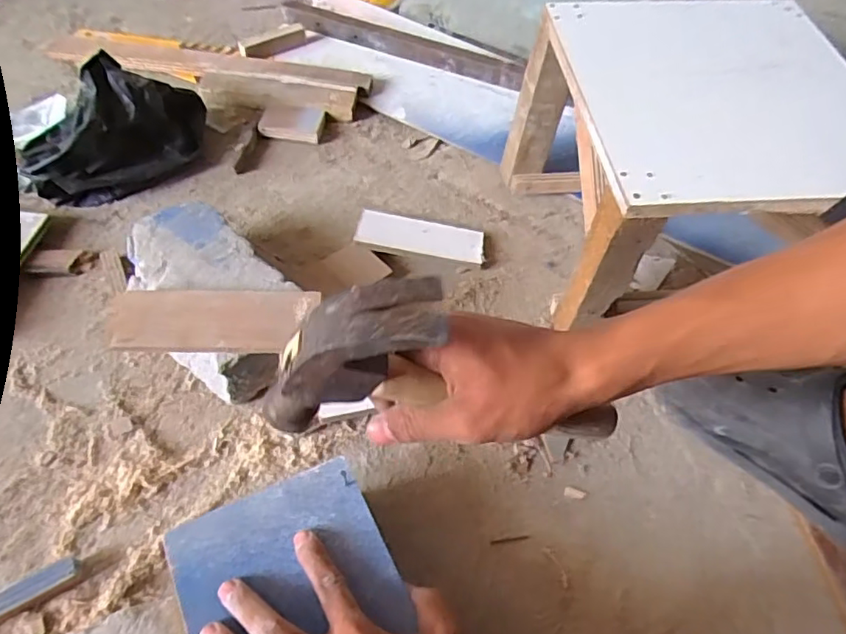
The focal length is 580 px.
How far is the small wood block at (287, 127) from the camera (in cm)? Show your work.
Edge pixels: (259, 118), (323, 127)
Real size ≈ 8.7 cm
Apparent size = sqrt((323 - 259)^2 + (127 - 118)^2) = 65 px
Distance = focal length * real size / apparent size = 580 * 8.7 / 65 = 77.6 cm
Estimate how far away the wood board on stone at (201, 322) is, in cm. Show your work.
Edge pixels: (107, 322), (300, 322)
Real size ≈ 17.0 cm
Apparent size = 300 - 107 = 193 px
Distance = focal length * real size / apparent size = 580 * 17.0 / 193 = 51.1 cm
